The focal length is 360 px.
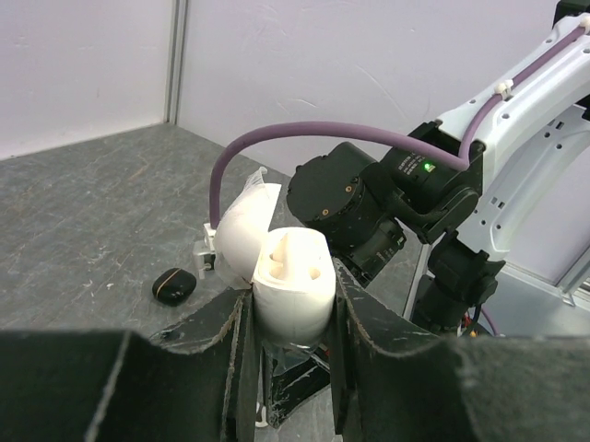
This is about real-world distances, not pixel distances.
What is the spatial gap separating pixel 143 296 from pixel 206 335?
42.0 cm

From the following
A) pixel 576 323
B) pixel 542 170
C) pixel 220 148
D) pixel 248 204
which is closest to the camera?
pixel 248 204

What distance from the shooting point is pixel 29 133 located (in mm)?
665

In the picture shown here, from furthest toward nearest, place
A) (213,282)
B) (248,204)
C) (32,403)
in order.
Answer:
(213,282) → (248,204) → (32,403)

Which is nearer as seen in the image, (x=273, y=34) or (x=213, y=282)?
(x=213, y=282)

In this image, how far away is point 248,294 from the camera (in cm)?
10.7

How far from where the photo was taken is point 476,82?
673 millimetres

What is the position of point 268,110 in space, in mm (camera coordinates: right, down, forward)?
(-75, -267, 862)

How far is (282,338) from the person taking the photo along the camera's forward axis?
10.1cm

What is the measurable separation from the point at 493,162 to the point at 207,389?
313 mm

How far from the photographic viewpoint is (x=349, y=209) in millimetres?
244

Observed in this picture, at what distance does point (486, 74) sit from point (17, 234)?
80.0cm

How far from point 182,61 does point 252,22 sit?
0.22m

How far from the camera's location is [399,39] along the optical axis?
2.280ft

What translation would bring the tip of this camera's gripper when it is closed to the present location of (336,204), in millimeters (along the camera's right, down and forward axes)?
(26, -30, 93)

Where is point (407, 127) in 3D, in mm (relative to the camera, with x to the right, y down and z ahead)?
(223, -199, 752)

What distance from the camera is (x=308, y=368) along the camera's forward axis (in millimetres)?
307

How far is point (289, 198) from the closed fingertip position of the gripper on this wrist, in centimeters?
12.0

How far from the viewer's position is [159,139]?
844 millimetres

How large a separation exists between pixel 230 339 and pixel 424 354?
4.7cm

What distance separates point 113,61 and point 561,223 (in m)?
0.98

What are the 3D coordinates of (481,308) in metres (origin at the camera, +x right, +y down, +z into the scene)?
(0.300, 0.142, 0.595)

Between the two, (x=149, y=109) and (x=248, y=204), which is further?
(x=149, y=109)

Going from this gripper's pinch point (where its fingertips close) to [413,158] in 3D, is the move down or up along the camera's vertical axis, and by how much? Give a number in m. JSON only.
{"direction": "up", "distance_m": 0.072}

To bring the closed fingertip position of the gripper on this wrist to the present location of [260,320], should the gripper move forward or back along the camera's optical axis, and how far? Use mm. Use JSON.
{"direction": "back", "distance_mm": 43}

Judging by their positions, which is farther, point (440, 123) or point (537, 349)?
point (440, 123)

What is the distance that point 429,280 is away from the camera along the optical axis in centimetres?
62.6
